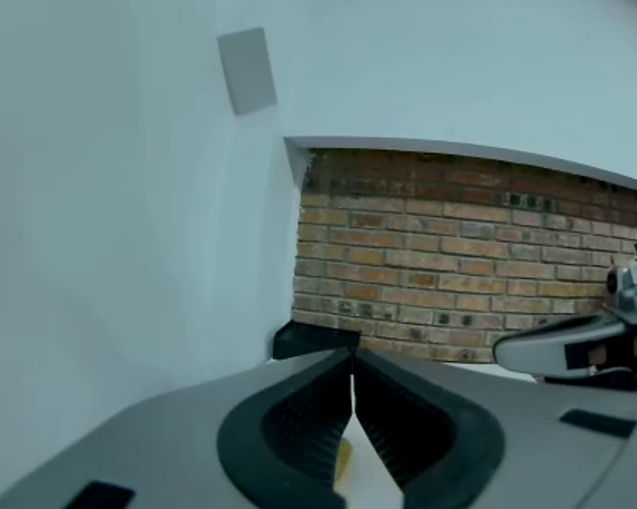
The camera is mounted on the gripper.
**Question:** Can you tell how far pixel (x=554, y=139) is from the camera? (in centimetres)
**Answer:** 43.0

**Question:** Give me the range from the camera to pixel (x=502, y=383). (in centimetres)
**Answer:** 6.1

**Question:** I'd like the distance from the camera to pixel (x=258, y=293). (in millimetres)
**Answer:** 624

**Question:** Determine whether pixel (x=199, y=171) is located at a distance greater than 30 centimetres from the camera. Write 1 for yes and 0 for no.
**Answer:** 1

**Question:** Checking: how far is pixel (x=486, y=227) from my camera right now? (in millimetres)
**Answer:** 628

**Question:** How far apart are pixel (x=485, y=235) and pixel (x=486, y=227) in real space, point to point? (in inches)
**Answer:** 1.0

